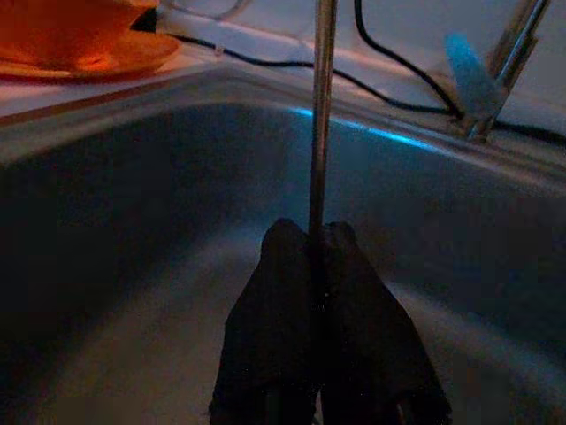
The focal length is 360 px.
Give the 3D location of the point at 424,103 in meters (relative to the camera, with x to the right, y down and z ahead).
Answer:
(0.150, -0.112, 0.371)

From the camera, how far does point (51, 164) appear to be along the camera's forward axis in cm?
20.8

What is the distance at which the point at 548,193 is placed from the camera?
289 millimetres

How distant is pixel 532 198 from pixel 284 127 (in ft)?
0.74

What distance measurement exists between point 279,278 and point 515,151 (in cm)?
32.9

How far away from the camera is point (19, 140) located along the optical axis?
198 mm

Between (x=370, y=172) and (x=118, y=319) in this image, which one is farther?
(x=370, y=172)

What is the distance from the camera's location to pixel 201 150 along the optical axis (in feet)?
1.04

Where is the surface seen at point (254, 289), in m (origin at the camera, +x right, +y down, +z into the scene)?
(-0.005, 0.015, 0.069)

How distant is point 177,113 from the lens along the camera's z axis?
0.29m

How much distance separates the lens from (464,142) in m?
0.32

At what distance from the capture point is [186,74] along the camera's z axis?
347 millimetres

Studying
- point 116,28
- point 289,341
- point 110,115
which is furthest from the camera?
point 116,28

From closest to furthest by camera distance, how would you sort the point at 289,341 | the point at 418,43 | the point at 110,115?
the point at 289,341 < the point at 110,115 < the point at 418,43

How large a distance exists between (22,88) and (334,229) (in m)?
0.28

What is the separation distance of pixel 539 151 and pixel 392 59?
17.0 cm

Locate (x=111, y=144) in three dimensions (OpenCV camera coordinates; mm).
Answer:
(-118, -45, 245)

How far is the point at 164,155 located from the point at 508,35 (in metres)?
0.31

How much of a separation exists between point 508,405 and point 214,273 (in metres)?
0.30

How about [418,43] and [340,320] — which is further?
[418,43]

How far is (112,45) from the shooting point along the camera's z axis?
1.020ft

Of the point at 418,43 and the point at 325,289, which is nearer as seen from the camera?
the point at 325,289

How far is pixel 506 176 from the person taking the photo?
298 millimetres
